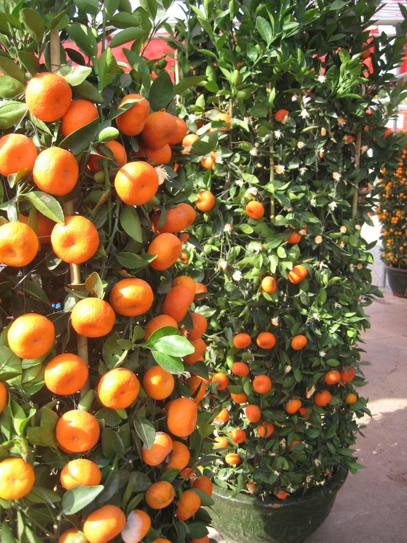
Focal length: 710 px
**Question:** What's the camera-distance offset of the pot rim near (290, 500) beyond the orange fruit near (48, 97)? Tell me briefly.
**Answer:** My estimate is 39.8 inches.

**Question:** Not the pixel distance, the real one: how far is the orange fruit near (48, 97) from the pot rim near (290, 500)? Tell me briefly.
**Answer:** They're about 52.8 inches apart.

**Question:** Which one is more in the foreground, the point at (205, 215) or the point at (69, 131)? Tell me briefly.
**Answer:** The point at (69, 131), by the look of it.

**Question:** how far is the green leaf near (79, 498) from the point at (69, 131) in real life
Tell me briefly.
**Answer:** Approximately 17.1 inches.

**Question:** So how far is the point at (71, 385) from the point at (205, 215)? Tell me briefly.
**Answer:** Roughly 37.6 inches.

**Question:** What is the distance between the camera and the green leaf near (79, 498)? Tell me briefly.
**Answer:** 32.6 inches from the camera.

**Question:** the depth at the point at (89, 122)? Tell me briefly.
**Answer:** The depth is 33.2 inches.

